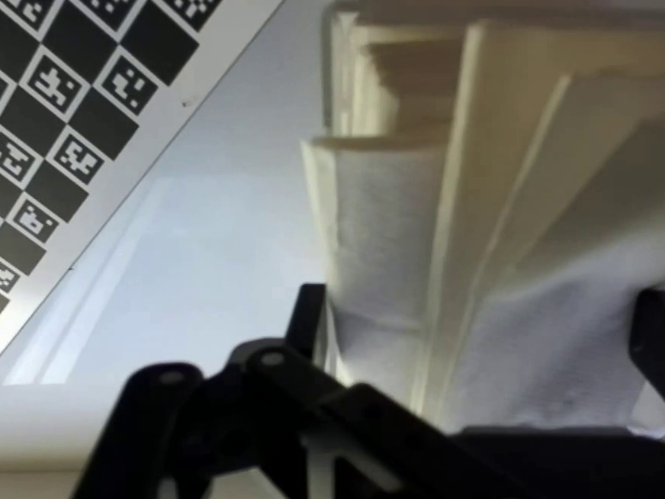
- What's the camera depth reading for the spot at [196, 155]? Roughly is fine.
- Around 32 cm.
- Find any napkins and give the pixel.
- [560, 343]
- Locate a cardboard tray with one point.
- Not in the image.
- What's the z-distance of the patterned board at [19, 137] from the camera? Roughly is fine.
- Around 22 cm.
